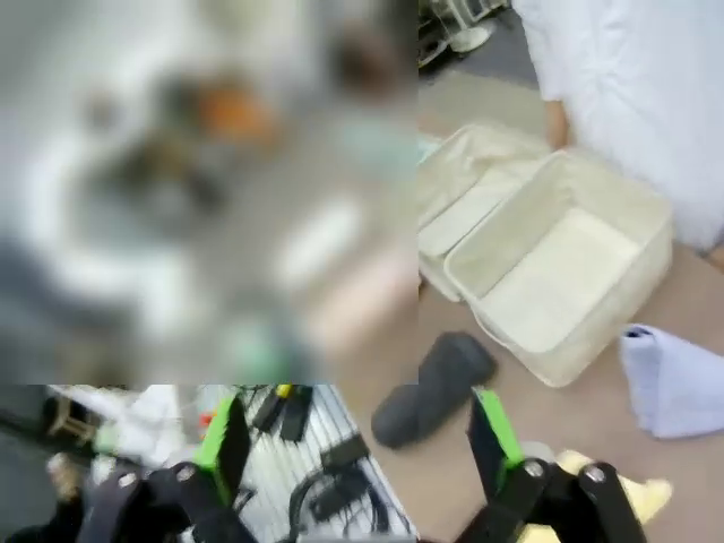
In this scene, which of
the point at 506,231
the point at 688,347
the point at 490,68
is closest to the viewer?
the point at 688,347

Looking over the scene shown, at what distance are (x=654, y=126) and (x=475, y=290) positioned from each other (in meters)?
0.394

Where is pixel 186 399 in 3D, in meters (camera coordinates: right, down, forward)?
(-0.574, 0.383, 1.218)

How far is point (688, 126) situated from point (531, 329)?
0.399 metres

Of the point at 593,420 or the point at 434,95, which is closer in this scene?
the point at 593,420

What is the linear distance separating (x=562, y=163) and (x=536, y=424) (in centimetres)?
40.0

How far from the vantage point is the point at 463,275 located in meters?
0.619

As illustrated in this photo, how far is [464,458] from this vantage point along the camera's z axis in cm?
55.4

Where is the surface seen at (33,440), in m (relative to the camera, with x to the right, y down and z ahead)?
(-2.340, 1.127, 2.076)

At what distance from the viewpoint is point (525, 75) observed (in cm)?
229.1

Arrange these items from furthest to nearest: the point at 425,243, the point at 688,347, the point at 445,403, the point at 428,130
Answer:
the point at 428,130 → the point at 425,243 → the point at 445,403 → the point at 688,347

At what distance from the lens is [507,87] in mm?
2317

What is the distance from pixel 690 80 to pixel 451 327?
21.62 inches

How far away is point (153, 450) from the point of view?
1.091 metres

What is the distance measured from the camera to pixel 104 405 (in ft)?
2.991

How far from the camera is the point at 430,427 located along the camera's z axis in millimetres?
573

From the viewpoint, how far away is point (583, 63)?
0.518 m

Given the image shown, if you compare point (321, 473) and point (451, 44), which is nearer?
point (321, 473)

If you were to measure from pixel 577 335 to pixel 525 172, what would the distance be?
0.405 m

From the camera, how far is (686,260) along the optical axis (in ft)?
1.621

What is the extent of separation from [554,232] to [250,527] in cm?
92.9

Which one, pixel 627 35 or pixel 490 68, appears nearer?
pixel 627 35

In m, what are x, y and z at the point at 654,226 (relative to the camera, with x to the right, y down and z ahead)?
(0.421, -0.080, 0.485)
